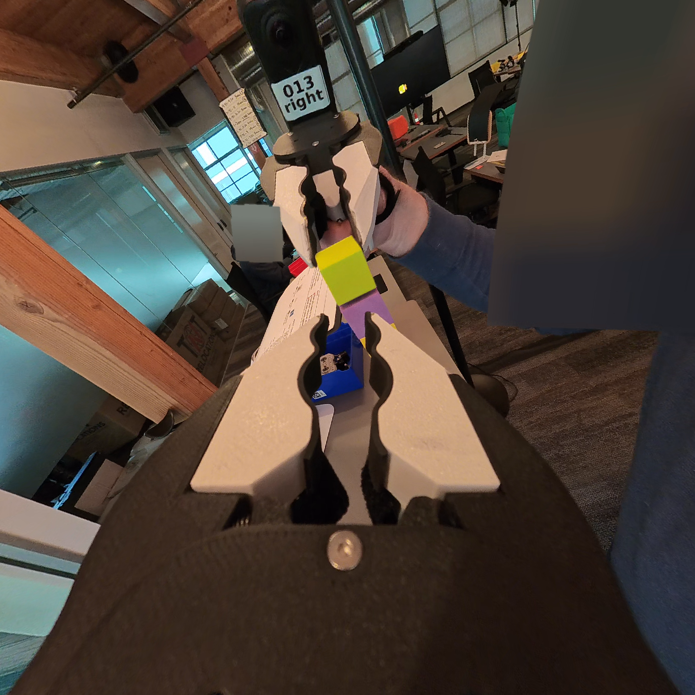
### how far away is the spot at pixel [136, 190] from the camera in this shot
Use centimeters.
367 cm

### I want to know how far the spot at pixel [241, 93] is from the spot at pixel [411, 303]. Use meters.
2.37 m

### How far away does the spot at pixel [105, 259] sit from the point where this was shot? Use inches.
111 in

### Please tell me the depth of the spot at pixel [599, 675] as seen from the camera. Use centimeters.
4 cm

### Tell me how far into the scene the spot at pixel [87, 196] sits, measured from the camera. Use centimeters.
296 cm

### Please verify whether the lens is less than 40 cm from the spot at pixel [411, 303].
no

